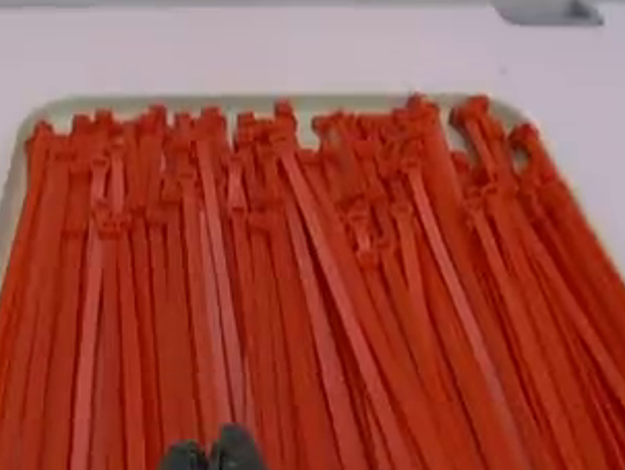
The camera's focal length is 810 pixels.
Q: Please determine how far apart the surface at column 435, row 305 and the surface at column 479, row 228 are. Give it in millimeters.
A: 48 millimeters
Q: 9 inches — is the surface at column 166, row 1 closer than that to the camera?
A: no
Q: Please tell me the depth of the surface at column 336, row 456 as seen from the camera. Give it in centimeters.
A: 27.5 centimeters
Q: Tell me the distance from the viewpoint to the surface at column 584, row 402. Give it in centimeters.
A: 30.1 centimeters
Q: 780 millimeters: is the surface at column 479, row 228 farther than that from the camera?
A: no
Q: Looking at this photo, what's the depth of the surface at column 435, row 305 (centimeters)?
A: 32.5 centimeters
